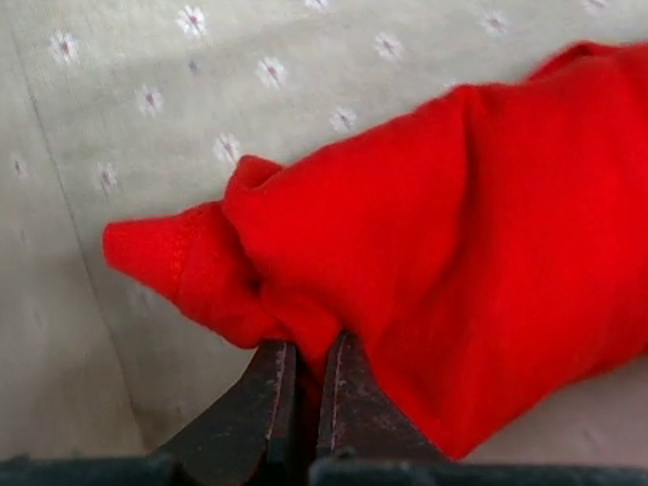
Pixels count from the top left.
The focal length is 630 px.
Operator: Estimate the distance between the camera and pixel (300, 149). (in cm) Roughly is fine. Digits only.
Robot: 25
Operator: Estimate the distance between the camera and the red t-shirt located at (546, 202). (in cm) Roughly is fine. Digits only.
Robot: 14
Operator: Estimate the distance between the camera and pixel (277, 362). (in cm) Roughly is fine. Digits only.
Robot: 12
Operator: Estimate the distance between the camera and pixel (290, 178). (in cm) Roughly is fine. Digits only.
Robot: 13
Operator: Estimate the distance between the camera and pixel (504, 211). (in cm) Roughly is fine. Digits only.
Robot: 14
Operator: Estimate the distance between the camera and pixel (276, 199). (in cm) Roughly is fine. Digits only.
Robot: 13
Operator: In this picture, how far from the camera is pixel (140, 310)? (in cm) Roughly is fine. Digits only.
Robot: 21
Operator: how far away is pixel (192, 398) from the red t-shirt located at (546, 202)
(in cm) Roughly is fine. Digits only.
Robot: 13
